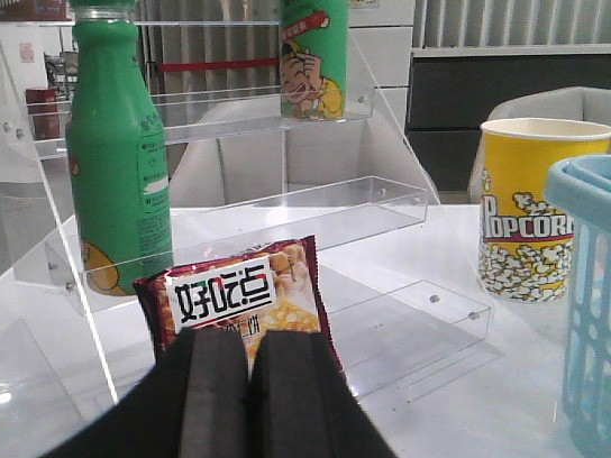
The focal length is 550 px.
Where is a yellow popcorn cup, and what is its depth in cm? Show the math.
Position in the image: (527, 214)
Edge pixels: (543, 301), (545, 118)
Apparent span = sqrt((545 - 543)**2 + (301 - 118)**2) = 183 px
Physical span ~ 19.7 cm
Depth = focal length * physical span / apparent span = 550 * 19.7 / 183 = 59.2 cm
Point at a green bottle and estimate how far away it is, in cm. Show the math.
Position in the image: (118, 157)
Edge pixels: (67, 150), (165, 142)
Apparent span = sqrt((165 - 67)**2 + (150 - 142)**2) = 98 px
Physical span ~ 6.4 cm
Depth = focal length * physical span / apparent span = 550 * 6.4 / 98 = 35.9 cm
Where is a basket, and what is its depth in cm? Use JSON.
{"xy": [589, 292], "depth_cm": 34.7}
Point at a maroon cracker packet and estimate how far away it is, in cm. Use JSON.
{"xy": [242, 296], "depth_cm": 37.6}
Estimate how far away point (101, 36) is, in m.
0.341
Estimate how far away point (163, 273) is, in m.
0.355
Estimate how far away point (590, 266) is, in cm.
33.9
